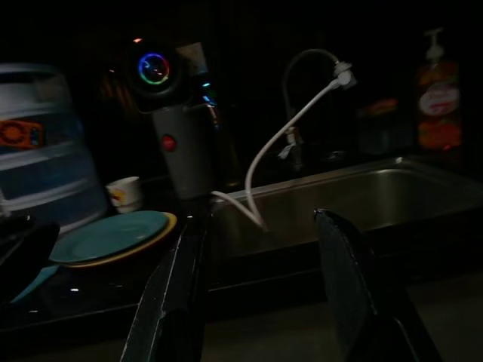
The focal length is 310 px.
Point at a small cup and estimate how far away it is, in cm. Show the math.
Pixel: (124, 193)
Edges: (110, 198), (141, 191)
Size in the image = √((141 − 110)² + (198 − 191)²) = 32 px
True size ≈ 7.9 cm
Distance = focal length × true size / size in the image = 310 × 7.9 / 32 = 76.5 cm
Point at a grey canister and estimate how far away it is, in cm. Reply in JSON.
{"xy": [186, 158], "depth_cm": 77.6}
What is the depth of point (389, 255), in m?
0.371
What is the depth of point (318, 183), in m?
0.800
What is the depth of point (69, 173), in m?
0.776
